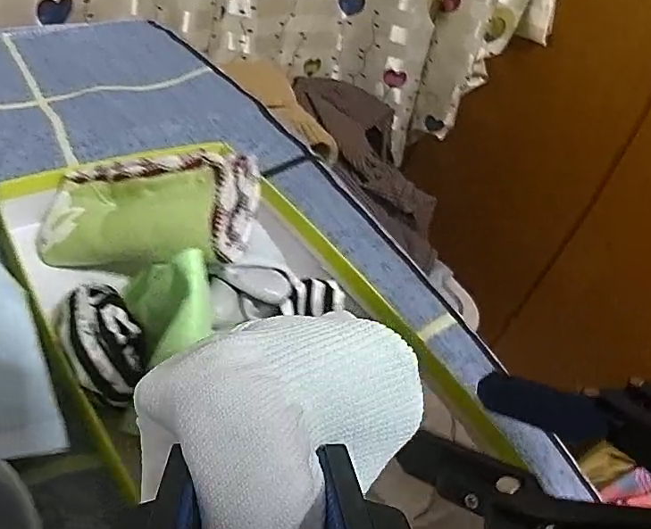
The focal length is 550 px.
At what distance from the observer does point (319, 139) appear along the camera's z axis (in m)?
0.583

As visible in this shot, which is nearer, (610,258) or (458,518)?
(458,518)

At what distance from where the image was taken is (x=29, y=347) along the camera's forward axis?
172 millimetres

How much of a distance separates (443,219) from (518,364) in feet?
1.115

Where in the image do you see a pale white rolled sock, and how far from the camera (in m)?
[278,410], 0.104 m

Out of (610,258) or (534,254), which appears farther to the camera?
(534,254)

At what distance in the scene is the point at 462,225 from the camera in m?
1.115

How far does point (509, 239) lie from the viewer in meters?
1.042

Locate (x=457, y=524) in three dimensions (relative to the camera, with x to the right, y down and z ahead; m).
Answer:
(0.063, 0.115, 0.224)

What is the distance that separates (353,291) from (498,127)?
81.7 cm

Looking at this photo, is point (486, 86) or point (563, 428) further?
point (486, 86)

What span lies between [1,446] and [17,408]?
0.050 feet

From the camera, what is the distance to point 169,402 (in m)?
0.105

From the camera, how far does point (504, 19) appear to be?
33.91 inches

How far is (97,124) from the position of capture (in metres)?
0.381

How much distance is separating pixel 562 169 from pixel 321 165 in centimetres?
68.4

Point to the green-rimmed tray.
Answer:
[404, 330]

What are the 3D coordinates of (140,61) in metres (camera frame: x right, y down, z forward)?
(-0.170, -0.199, 0.479)

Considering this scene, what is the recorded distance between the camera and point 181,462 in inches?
3.91
